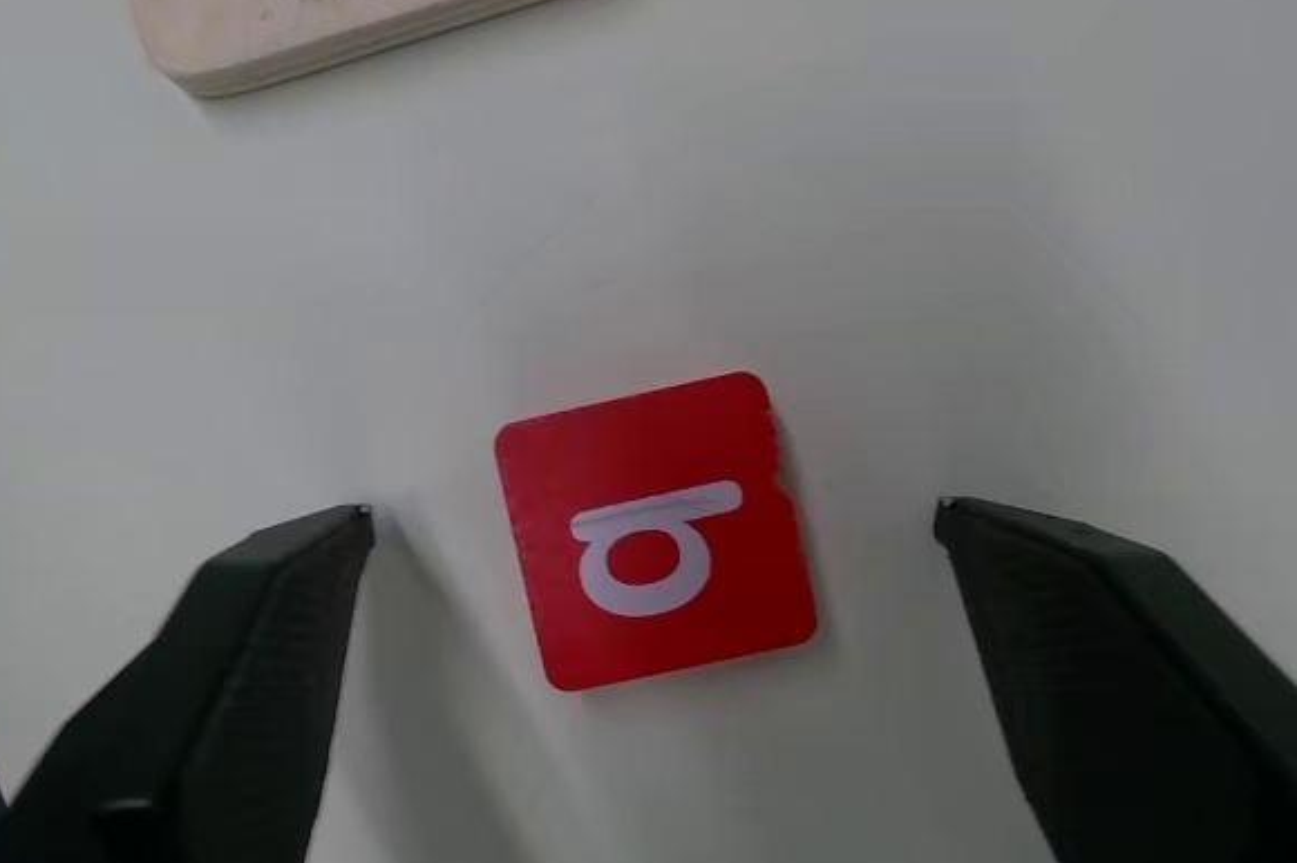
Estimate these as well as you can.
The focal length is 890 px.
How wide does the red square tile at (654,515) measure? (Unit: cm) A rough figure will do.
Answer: About 3 cm
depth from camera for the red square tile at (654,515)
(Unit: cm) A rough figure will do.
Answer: About 10 cm
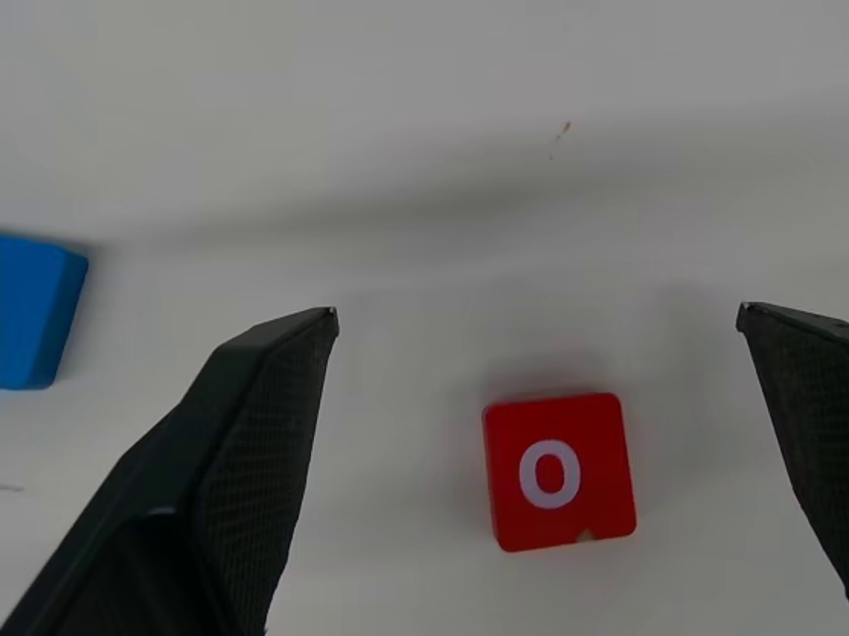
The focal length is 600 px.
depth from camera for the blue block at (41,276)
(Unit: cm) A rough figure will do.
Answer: About 13 cm
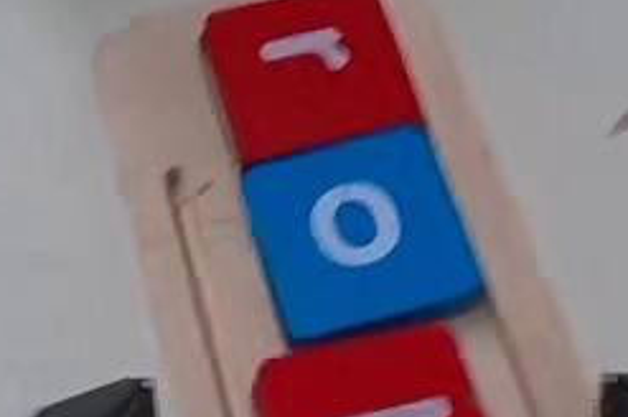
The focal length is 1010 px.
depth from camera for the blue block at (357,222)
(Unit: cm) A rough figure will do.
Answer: About 16 cm
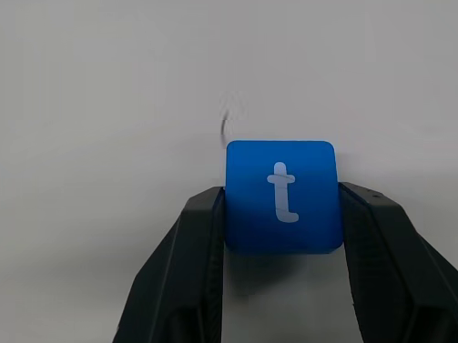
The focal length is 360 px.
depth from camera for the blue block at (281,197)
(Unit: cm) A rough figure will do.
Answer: About 9 cm
